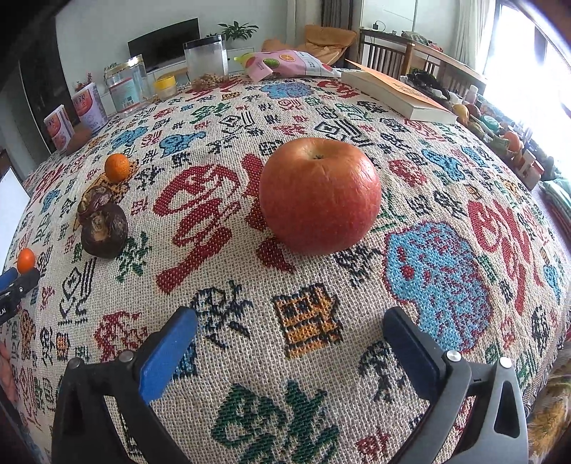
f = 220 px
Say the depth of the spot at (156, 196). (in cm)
16.1cm
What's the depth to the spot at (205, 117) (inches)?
9.7in
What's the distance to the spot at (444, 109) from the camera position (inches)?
9.8in
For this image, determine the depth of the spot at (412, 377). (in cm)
6.9cm
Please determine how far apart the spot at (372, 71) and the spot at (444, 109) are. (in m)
0.157m
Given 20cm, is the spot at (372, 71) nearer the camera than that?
Nope
